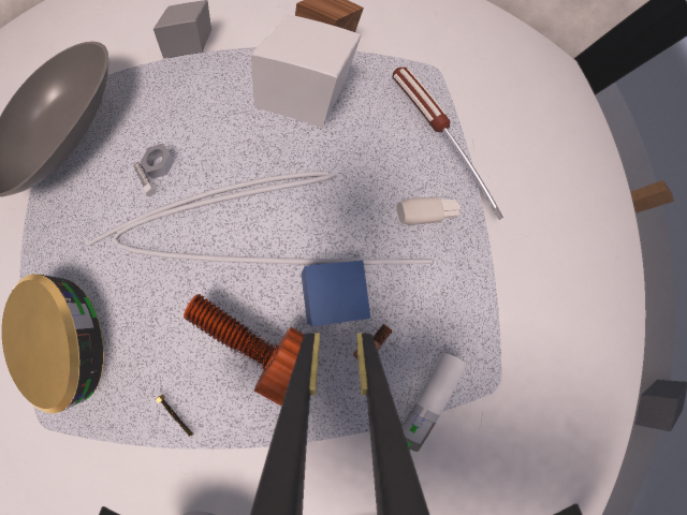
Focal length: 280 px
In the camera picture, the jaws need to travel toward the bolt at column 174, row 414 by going down.
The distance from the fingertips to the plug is 0.100 metres.
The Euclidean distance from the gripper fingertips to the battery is 0.081 metres.
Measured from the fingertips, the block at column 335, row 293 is 0.022 metres away.
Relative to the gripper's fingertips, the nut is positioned 0.122 metres left, 0.084 metres up and 0.068 metres forward.
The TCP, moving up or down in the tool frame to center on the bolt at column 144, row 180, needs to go 0.070 metres up.
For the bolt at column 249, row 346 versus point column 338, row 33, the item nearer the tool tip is the bolt at column 249, row 346.
